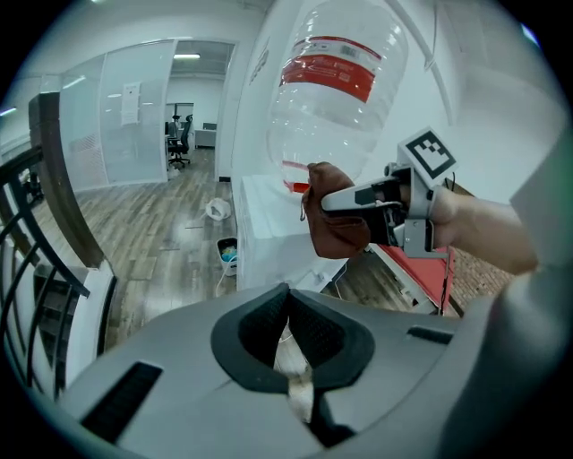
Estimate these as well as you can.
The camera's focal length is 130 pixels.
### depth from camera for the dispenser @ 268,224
Depth: 0.219 m.

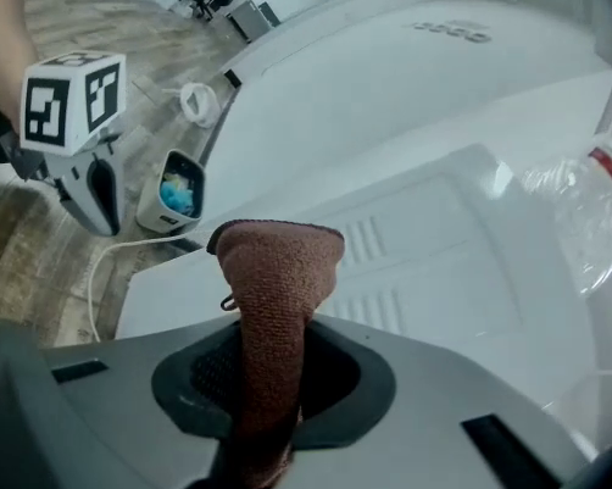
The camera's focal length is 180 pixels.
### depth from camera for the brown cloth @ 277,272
Depth: 0.079 m.

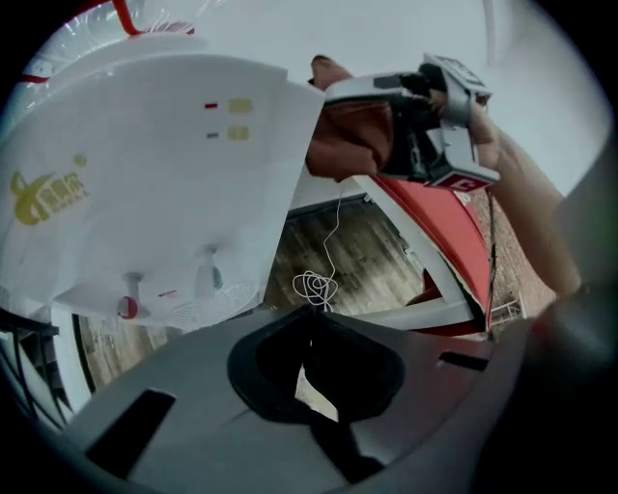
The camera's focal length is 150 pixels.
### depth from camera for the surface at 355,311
Depth: 0.862 m.

